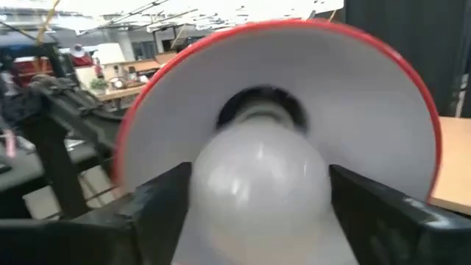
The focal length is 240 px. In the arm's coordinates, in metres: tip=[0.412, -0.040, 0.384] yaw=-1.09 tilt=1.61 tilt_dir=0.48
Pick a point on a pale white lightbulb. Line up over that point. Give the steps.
Pale white lightbulb: at (257, 183)
Going straight down, the gripper lands at: (261, 174)
Gap right in the image ≈ -0.002 m
Gap up in the image ≈ -0.019 m
Image right, in the arm's axes = (cos(yaw), sin(yaw)) = (cos(-1.09), sin(-1.09)) = (0.462, -0.887)
Image up, in the arm's axes = (-sin(yaw), cos(yaw)) = (0.887, 0.462)
Move = gap right × image right + gap up × image up = -0.002 × (0.462, -0.887) + (-0.019) × (0.887, 0.462) = (-0.018, -0.007) m
New position = tip + move = (0.412, -0.040) + (-0.018, -0.007) = (0.394, -0.047) m
Length of the move = √((-0.018)² + (-0.007)²) = 0.019 m
Lined up before moving (within 0.02 m)? 0.019 < 0.02, so yes
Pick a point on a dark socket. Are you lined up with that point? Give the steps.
Dark socket: at (262, 110)
Going straight down, the gripper lands at: (261, 174)
Gap right in the image ≈ 0.006 m
Gap up in the image ≈ 0.024 m
Image right, in the arm's axes = (cos(yaw), sin(yaw)) = (cos(-1.09), sin(-1.09)) = (0.462, -0.887)
Image up, in the arm's axes = (-sin(yaw), cos(yaw)) = (0.887, 0.462)
Move = gap right × image right + gap up × image up = 0.006 × (0.462, -0.887) + 0.024 × (0.887, 0.462) = (0.024, 0.006) m
New position = tip + move = (0.412, -0.040) + (0.024, 0.006) = (0.436, -0.034) m
Length of the move = √(0.024² + 0.006²) = 0.025 m
Lined up (within 0.02 m)? 0.025 ≥ 0.02, so no
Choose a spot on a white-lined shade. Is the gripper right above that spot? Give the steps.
White-lined shade: at (360, 103)
Going straight down, the gripper lands at: (261, 174)
Gap right in the image ≈ 0.052 m
Gap up in the image ≈ 0.016 m
Image right, in the arm's axes = (cos(yaw), sin(yaw)) = (cos(-1.09), sin(-1.09)) = (0.462, -0.887)
Image up, in the arm's axes = (-sin(yaw), cos(yaw)) = (0.887, 0.462)
Move = gap right × image right + gap up × image up = 0.052 × (0.462, -0.887) + 0.016 × (0.887, 0.462) = (0.038, -0.039) m
New position = tip + move = (0.412, -0.040) + (0.038, -0.039) = (0.450, -0.079) m
Length of the move = √(0.038² + (-0.039)²) = 0.054 m
Lined up (within 0.02 m)? 0.054 ≥ 0.02, so no
